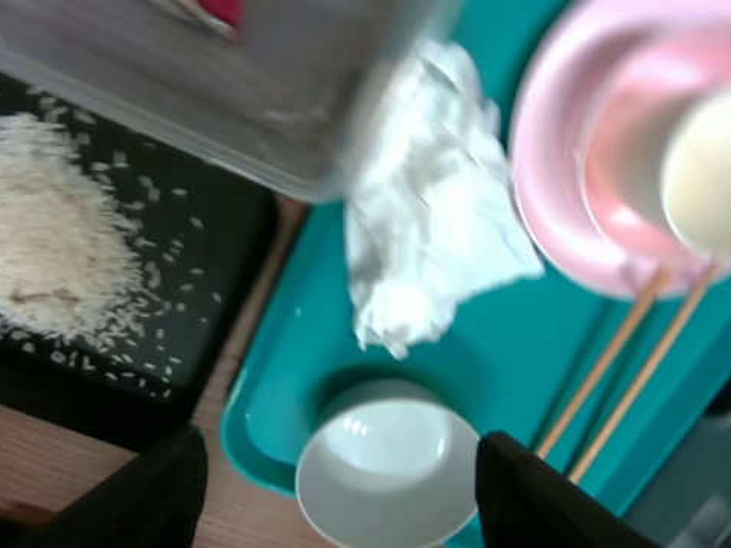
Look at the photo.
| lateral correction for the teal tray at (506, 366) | right |
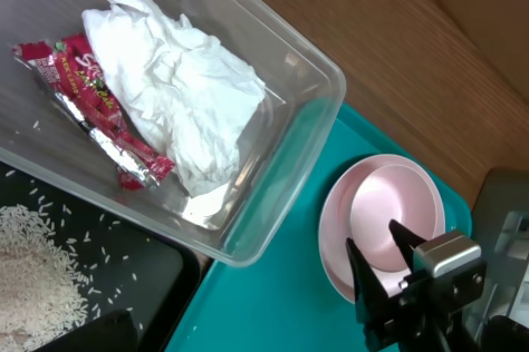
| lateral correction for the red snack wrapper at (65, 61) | left |
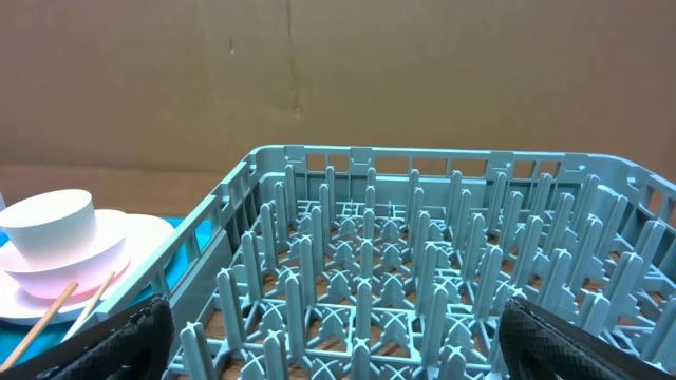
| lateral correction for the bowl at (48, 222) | left |
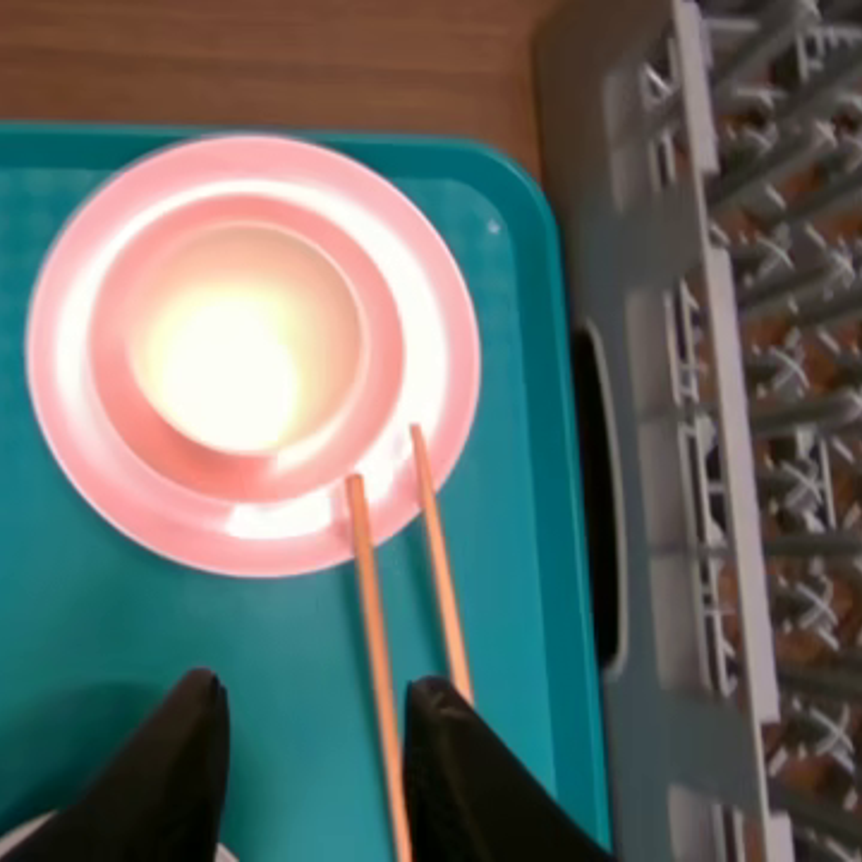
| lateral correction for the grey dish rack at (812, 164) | right |
